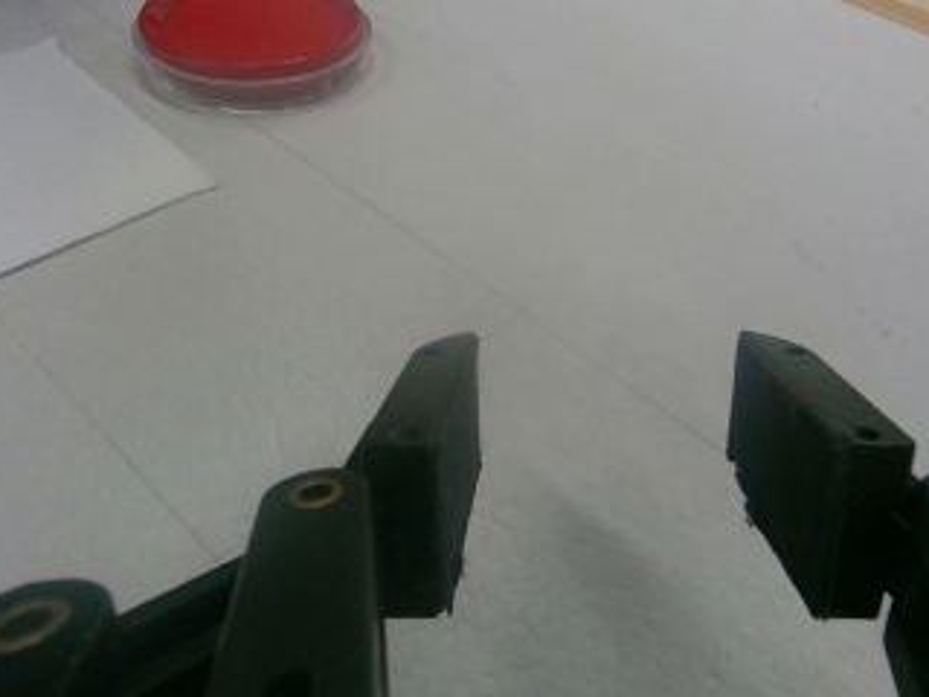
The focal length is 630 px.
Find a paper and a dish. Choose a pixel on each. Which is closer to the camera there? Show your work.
Paper: at (24, 143), depth ≈ 19.0 cm
Dish: at (254, 36), depth ≈ 22.1 cm
Comparison: 19.0 < 22.1
Closer: paper
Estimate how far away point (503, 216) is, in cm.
19.6
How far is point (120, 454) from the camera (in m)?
0.133
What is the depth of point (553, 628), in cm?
12.2
